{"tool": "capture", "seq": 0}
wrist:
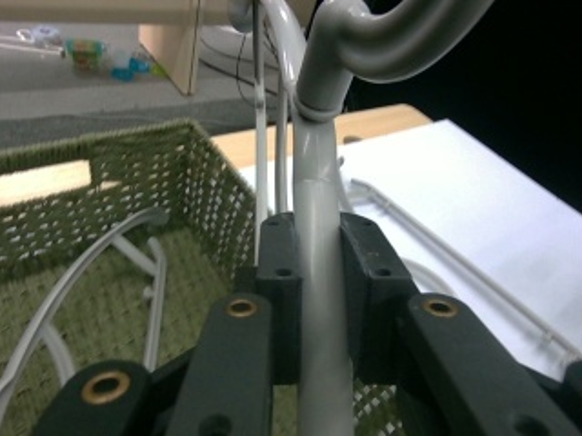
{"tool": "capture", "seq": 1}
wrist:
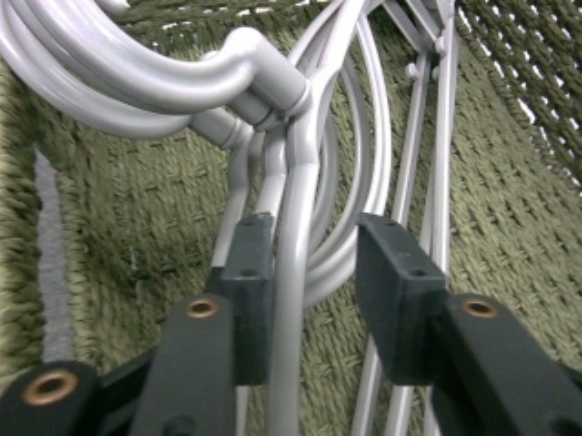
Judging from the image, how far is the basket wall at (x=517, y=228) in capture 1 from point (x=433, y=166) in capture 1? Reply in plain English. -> Looks like 56 mm.
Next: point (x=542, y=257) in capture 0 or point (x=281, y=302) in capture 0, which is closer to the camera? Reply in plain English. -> Point (x=281, y=302) in capture 0 is nearer the lens.
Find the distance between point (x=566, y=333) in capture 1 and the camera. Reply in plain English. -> Around 197 mm.
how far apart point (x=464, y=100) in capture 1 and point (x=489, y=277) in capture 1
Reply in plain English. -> ~115 mm
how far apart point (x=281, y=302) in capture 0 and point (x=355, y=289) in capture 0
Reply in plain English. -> They're about 18 mm apart.
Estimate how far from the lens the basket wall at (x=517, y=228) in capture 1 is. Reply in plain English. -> It's about 219 mm away.
